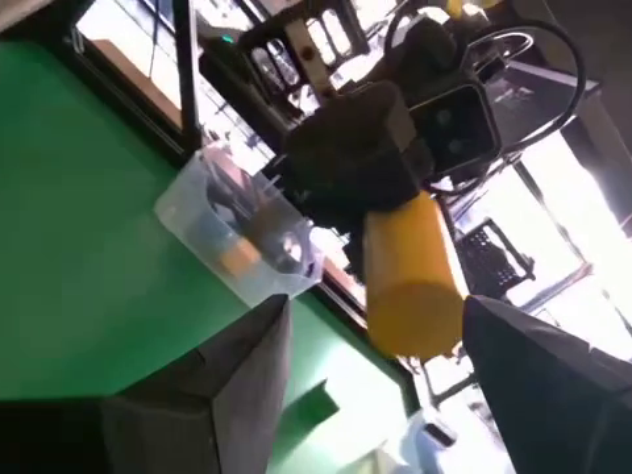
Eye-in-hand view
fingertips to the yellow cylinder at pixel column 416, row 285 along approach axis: 13 millimetres
